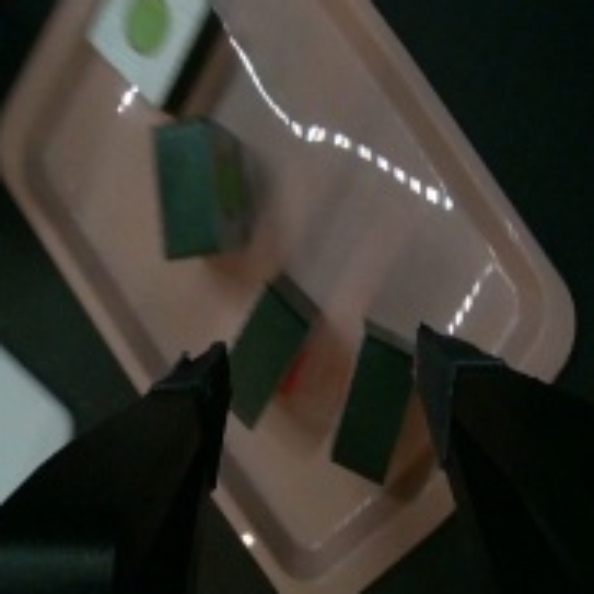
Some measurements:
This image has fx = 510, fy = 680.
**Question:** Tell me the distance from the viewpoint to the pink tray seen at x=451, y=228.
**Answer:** approximately 0.203 meters

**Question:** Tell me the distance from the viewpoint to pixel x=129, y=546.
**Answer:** approximately 0.076 meters

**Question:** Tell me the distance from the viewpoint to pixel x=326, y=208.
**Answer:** approximately 0.209 meters

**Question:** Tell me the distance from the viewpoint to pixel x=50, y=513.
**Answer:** approximately 0.074 meters

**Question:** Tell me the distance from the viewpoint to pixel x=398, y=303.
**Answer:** approximately 0.207 meters

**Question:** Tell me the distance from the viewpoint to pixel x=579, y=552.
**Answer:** approximately 0.075 meters

